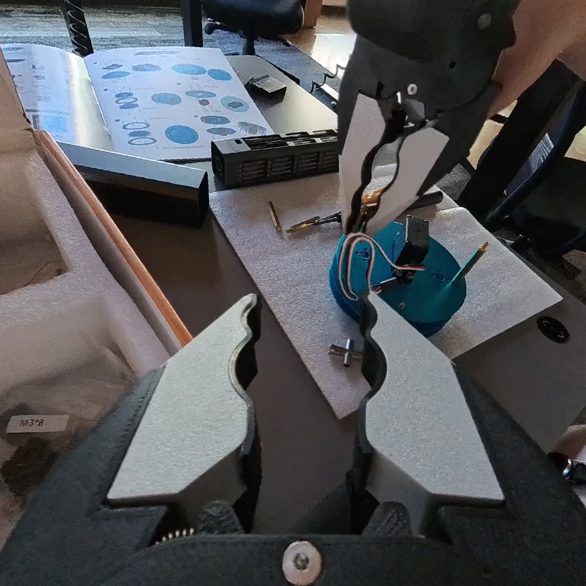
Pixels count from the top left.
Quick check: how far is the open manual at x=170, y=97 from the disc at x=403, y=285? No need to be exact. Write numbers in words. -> seventeen inches
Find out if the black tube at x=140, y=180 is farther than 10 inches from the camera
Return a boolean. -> true
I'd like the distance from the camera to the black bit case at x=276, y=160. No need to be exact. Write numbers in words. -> sixteen inches
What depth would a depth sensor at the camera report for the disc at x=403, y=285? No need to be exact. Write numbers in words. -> eleven inches
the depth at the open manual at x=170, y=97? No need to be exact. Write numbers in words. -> twenty inches
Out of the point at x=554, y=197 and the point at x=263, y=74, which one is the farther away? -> the point at x=554, y=197
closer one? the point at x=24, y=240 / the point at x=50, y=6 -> the point at x=24, y=240
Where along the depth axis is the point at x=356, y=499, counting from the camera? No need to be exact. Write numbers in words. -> eight inches
